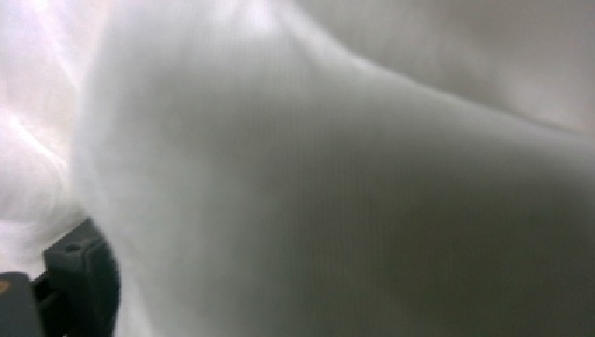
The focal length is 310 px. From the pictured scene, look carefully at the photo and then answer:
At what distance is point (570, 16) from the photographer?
0.093 m

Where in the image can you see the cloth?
(337,183)
